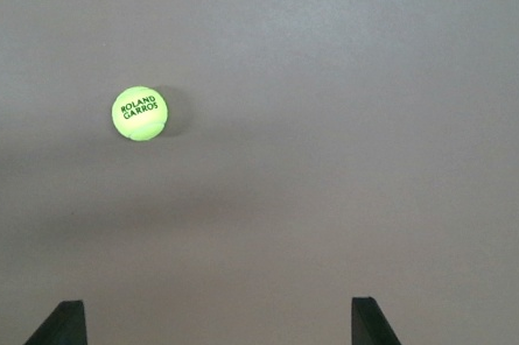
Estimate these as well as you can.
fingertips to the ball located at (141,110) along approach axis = 38.7 centimetres
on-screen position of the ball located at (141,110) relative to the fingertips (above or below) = above
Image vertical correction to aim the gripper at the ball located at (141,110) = up
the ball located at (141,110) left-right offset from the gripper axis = 11.4 centimetres to the left
